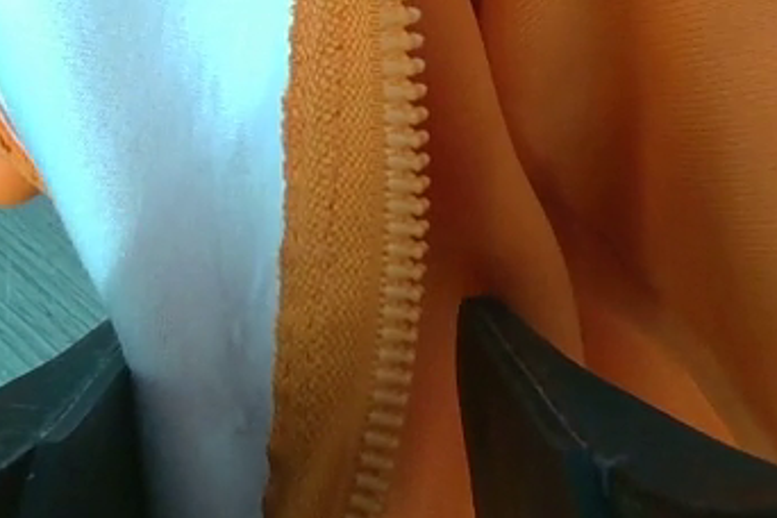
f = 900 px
forward end effector travel left to the orange jacket (m)	0.03
side shift to align with the zipper teeth at (x=405, y=182) (m; count right as positive)	0.01
the orange jacket left/right from fingers (m; use signs: + is right)	0.06
